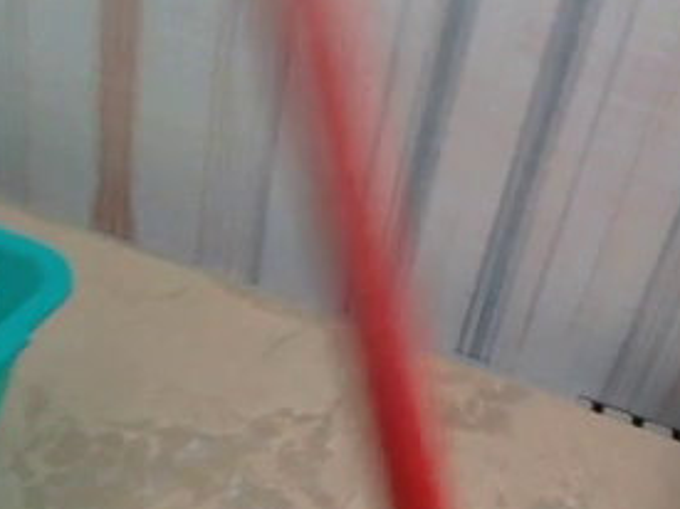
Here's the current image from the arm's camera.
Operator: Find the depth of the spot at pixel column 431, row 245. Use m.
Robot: 0.701m
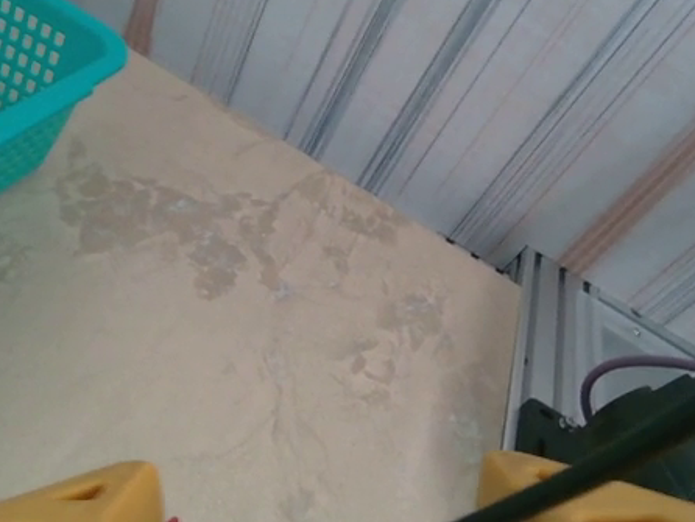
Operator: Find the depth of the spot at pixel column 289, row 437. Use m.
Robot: 0.372m
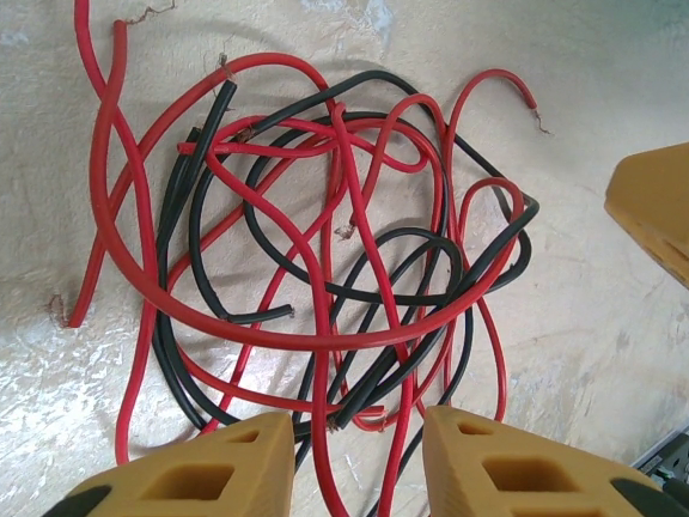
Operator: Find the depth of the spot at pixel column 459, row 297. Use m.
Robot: 0.128m
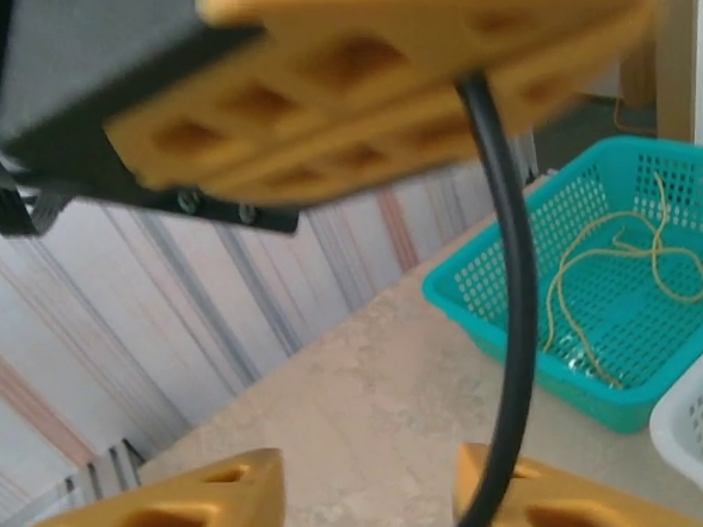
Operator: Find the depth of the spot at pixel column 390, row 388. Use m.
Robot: 0.631m
